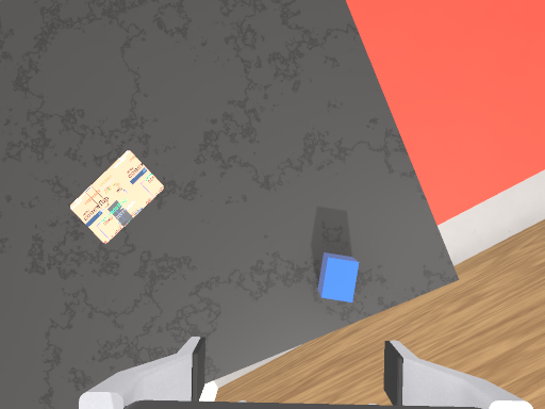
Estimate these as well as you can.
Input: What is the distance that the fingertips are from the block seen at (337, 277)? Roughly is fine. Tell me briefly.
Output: I'd put it at 207 mm.
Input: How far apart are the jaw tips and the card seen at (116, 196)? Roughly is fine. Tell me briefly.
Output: I'd put it at 294 mm.
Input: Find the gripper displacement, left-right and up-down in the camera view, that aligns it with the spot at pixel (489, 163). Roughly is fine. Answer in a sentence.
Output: Move 213 mm to the right and 106 mm up to align with the spot at pixel (489, 163).
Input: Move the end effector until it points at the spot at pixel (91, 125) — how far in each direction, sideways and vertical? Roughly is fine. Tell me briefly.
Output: Translate 196 mm to the left and 145 mm up.
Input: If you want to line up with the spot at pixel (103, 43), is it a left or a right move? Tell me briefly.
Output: From what I can see, left.
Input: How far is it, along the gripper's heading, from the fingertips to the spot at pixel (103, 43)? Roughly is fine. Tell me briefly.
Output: Roughly 227 mm ahead of the tips.
